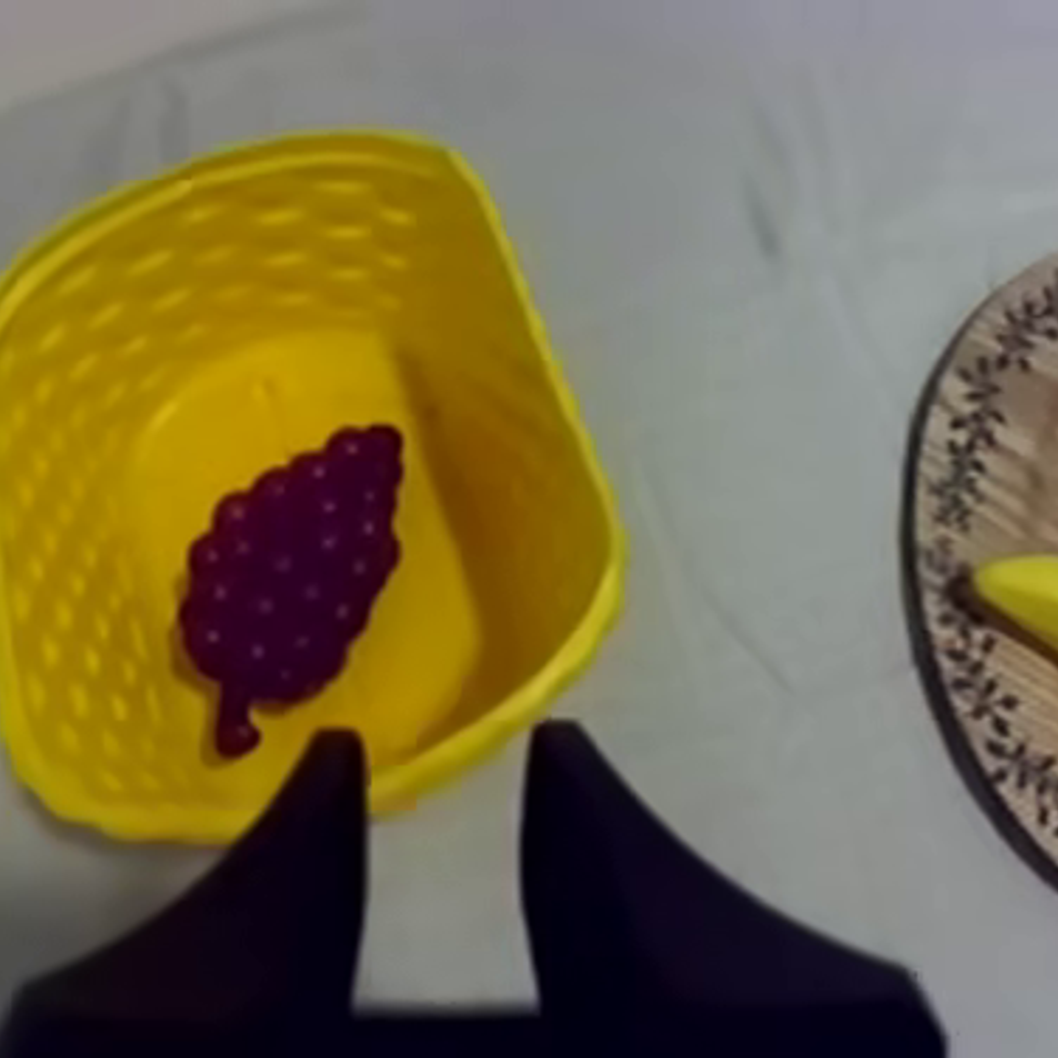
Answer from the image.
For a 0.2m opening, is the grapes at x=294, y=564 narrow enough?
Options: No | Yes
Yes
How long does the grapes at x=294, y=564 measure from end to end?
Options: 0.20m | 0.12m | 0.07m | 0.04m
0.12m
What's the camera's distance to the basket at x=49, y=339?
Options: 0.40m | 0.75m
0.40m
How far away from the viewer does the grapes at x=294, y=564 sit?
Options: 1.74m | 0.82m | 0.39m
0.39m
